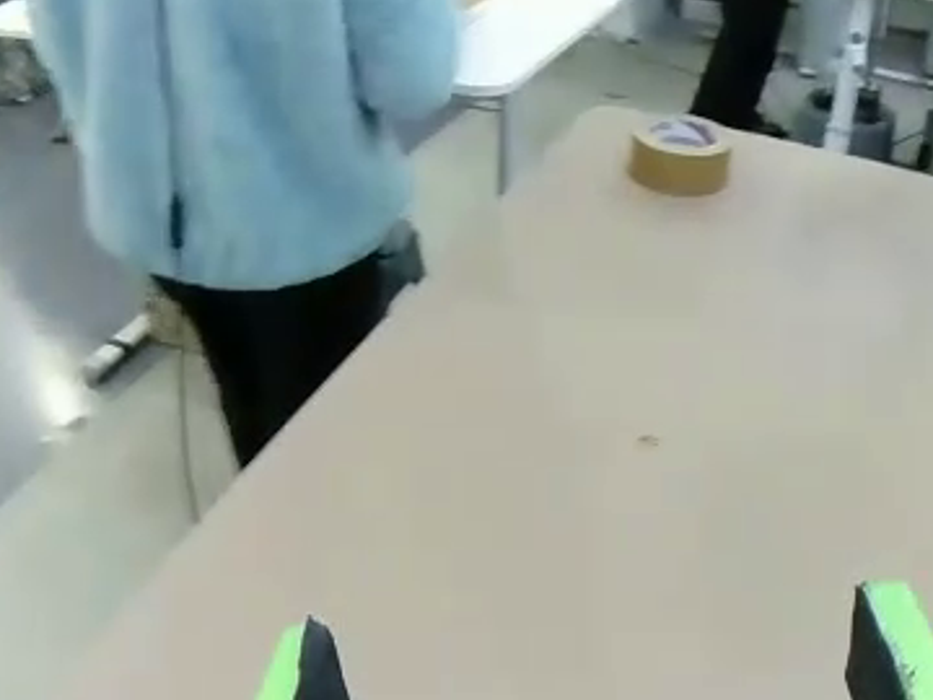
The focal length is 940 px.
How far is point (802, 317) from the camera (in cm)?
79.3
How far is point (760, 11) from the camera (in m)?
2.412
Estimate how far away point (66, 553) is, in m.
1.625
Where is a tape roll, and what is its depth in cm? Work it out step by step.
Location: (680, 159)
Opposite edges: (631, 158), (732, 158)
Apparent size = 732 - 631 = 101 px
Actual size ≈ 10.6 cm
Depth = focal length * actual size / apparent size = 940 * 10.6 / 101 = 98.7 cm
